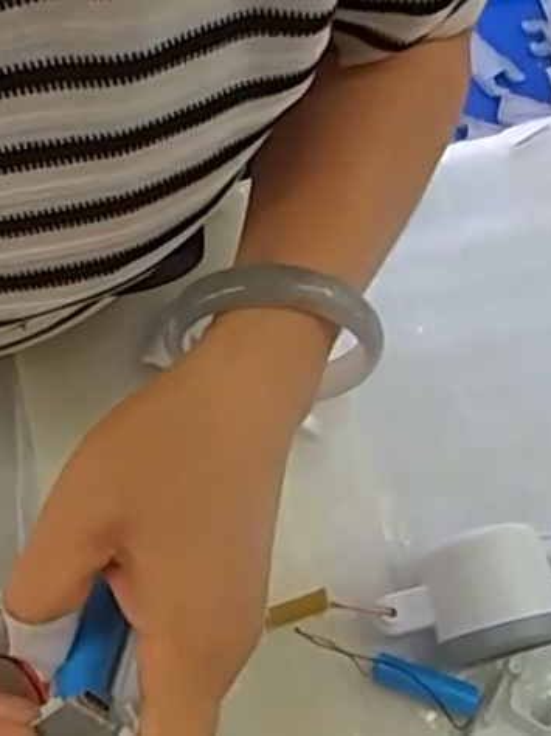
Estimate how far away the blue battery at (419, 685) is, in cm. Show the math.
Opposite edges: (372, 662), (480, 705)
Physical size ~ 5.4 cm
Apparent size = sqrt((480 - 372)**2 + (705 - 662)**2) = 116 px
Focal length ~ 890 px
Distance = focal length * physical size / apparent size = 890 * 5.4 / 116 = 41.4 cm
